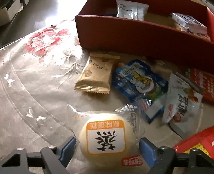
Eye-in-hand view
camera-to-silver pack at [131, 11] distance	9.8 in
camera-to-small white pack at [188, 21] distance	8.6 in
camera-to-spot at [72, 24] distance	11.1 in
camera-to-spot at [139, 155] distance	4.6 in
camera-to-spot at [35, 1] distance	40.4 in
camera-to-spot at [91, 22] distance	7.5 in
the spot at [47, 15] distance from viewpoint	33.3 in
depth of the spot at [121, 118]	4.9 in
